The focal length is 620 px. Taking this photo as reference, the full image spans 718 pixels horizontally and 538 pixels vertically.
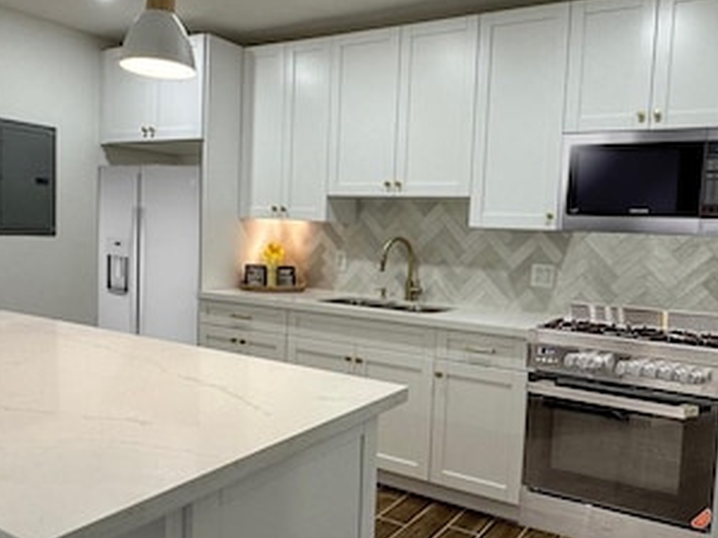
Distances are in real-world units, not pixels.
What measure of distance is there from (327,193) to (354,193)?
179 millimetres

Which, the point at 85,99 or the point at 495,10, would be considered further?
the point at 85,99

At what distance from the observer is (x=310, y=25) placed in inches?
145

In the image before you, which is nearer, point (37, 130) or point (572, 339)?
point (572, 339)

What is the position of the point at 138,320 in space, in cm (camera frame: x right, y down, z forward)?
(-135, 32, 403)

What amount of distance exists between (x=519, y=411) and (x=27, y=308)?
2.95 meters

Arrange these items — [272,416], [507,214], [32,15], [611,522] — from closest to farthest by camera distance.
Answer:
[272,416]
[611,522]
[507,214]
[32,15]

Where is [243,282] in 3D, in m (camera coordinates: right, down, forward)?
(-0.70, 0.08, 3.98)

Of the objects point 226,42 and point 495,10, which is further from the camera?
point 226,42

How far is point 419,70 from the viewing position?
324cm

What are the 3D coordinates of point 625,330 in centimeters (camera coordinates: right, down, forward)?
(122, 28, 274)

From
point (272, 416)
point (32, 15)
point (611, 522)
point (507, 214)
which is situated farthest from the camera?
point (32, 15)

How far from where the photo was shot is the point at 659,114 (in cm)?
258

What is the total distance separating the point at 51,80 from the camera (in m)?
3.93

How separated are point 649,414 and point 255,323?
2.12 m

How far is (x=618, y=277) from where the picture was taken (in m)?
2.99

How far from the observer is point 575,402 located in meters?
2.52

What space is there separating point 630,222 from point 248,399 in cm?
194

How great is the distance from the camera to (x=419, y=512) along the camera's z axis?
2.93m

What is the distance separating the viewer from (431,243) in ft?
11.8

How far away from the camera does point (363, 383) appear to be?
64.2 inches

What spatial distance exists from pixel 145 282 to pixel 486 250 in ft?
6.91

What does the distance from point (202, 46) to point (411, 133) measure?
1320mm
